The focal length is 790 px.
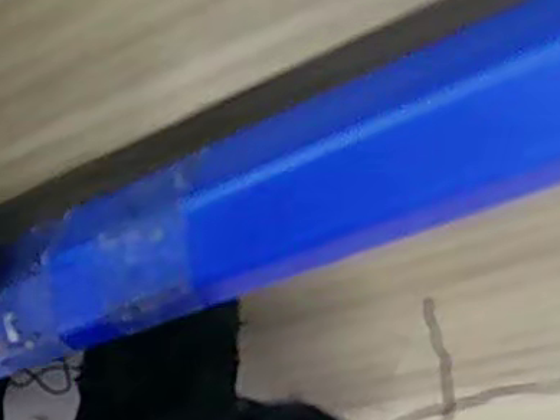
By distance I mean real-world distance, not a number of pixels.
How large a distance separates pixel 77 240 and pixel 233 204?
0.058 feet

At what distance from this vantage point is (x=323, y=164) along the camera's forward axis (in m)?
0.074

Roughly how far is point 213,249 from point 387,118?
21 millimetres

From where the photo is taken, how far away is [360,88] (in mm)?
70

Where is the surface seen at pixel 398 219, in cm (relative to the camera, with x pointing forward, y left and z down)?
(7.9, -1.0, 0.1)

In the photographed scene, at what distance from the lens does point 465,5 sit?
0.227ft

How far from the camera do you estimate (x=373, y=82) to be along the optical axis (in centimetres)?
7.1

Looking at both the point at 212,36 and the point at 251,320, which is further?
the point at 251,320

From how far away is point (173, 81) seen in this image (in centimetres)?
7.2

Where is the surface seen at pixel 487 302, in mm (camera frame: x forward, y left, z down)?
(96, -22, 11)

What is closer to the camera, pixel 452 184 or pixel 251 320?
pixel 452 184

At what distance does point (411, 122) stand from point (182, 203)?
21 mm

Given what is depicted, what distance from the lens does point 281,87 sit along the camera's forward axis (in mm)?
74

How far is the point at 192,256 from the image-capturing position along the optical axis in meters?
0.081

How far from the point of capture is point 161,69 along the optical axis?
2.77 inches

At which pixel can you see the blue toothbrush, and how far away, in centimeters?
(527, 78), 7.1 centimeters

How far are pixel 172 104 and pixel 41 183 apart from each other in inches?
0.70
